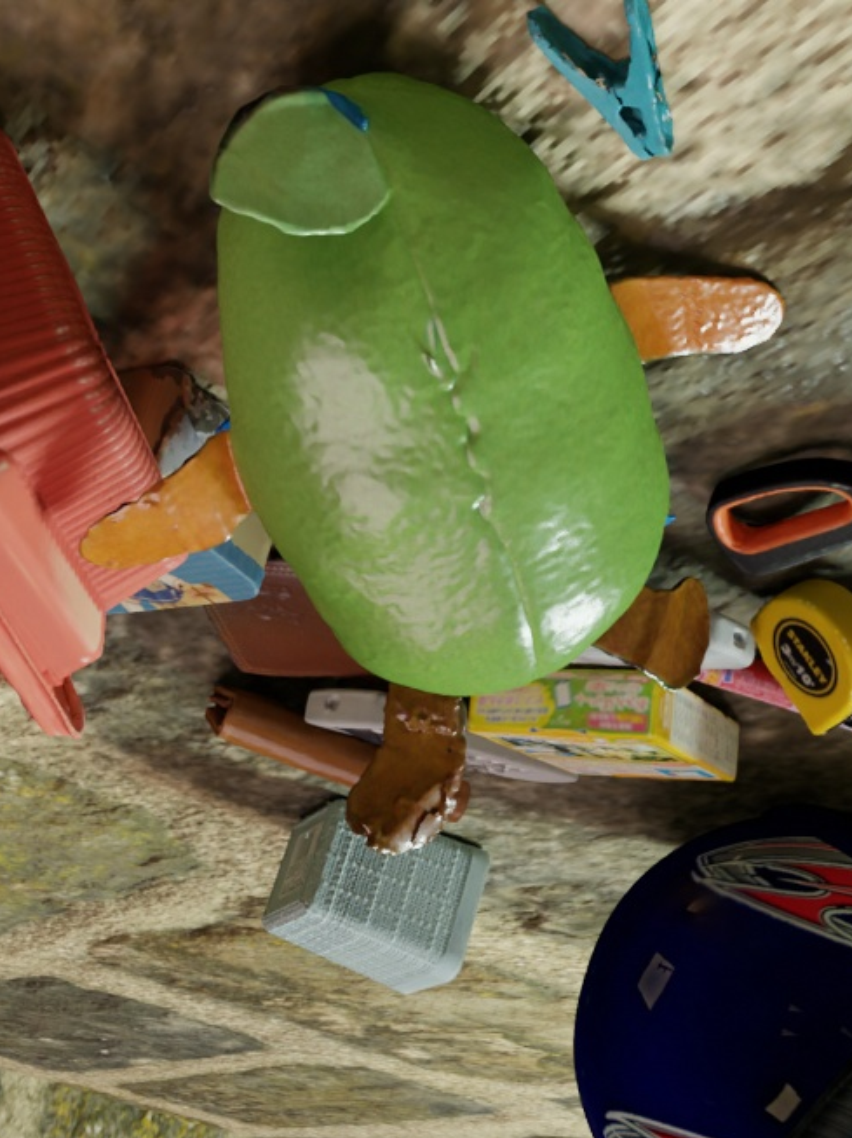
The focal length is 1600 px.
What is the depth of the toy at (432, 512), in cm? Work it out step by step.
Edges: (565, 205), (348, 828)
True size ≈ 20.0 cm
Size in pixels = √((565 - 348)² + (828 - 205)²) = 660 px
Distance from the camera = focal length × true size / size in pixels = 1600 × 20.0 / 660 = 48.5 cm
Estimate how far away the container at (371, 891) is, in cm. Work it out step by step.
Edges: (279, 866), (472, 928)
True size ≈ 13.0 cm
Size in pixels = √((472 - 279)² + (928 - 866)²) = 203 px
Distance from the camera = focal length × true size / size in pixels = 1600 × 13.0 / 203 = 102.5 cm
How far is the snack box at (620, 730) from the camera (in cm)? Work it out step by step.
Edges: (468, 717), (738, 727)
True size ≈ 12.5 cm
Size in pixels = √((738 - 468)² + (727 - 717)²) = 270 px
Distance from the camera = focal length × true size / size in pixels = 1600 × 12.5 / 270 = 74.1 cm
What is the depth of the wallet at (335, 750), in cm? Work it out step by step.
Edges: (208, 704), (466, 803)
True size ≈ 14.5 cm
Size in pixels = √((466 - 208)² + (803 - 704)²) = 276 px
Distance from the camera = focal length × true size / size in pixels = 1600 × 14.5 / 276 = 84.1 cm
